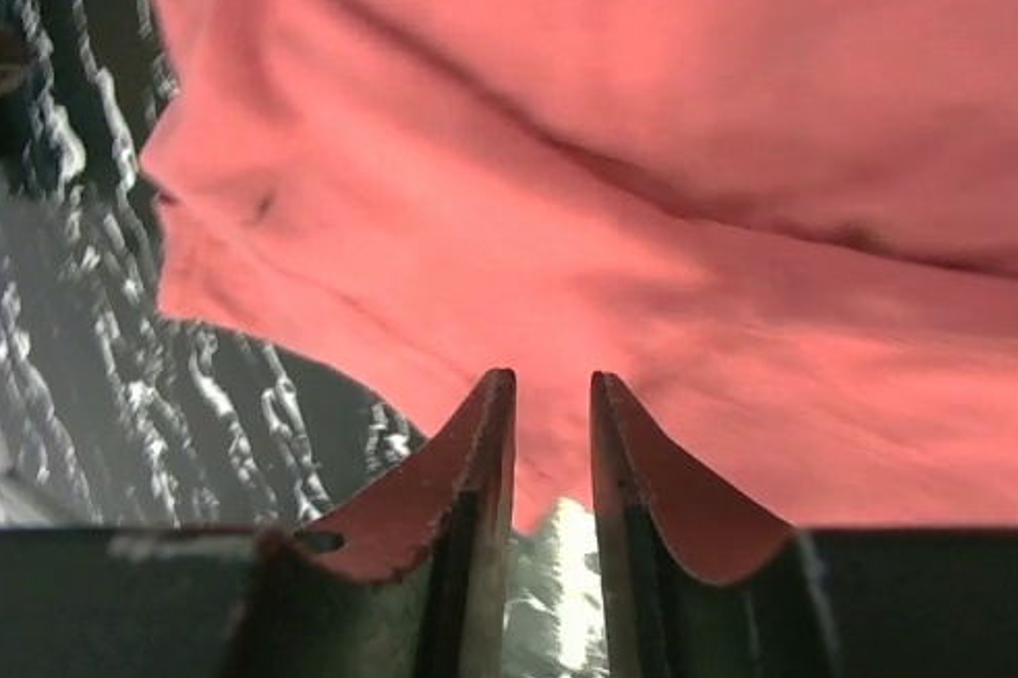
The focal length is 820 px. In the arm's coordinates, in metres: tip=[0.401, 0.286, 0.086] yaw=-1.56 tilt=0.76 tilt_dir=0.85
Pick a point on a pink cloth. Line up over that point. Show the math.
Pink cloth: pixel (660, 79)
Spot straight below the gripper: (707, 277)
Offset right in the picture ≈ -0.015 m
Offset up in the picture ≈ 0.046 m
Picture right, in the arm's axes = (cos(yaw), sin(yaw)) = (cos(-1.56), sin(-1.56)) = (0.011, -1.000)
Picture up, in the arm's axes = (-sin(yaw), cos(yaw)) = (1.000, 0.011)
Move = offset right × picture right + offset up × picture up = -0.015 × (0.011, -1.000) + 0.046 × (1.000, 0.011) = (0.046, 0.016) m
New position = tip + move = (0.401, 0.286) + (0.046, 0.016) = (0.447, 0.302) m
Length of the move = √(0.046² + 0.016²) = 0.049 m
Lined up to begin with (within 0.02 m)? 0.049 ≥ 0.02, so no
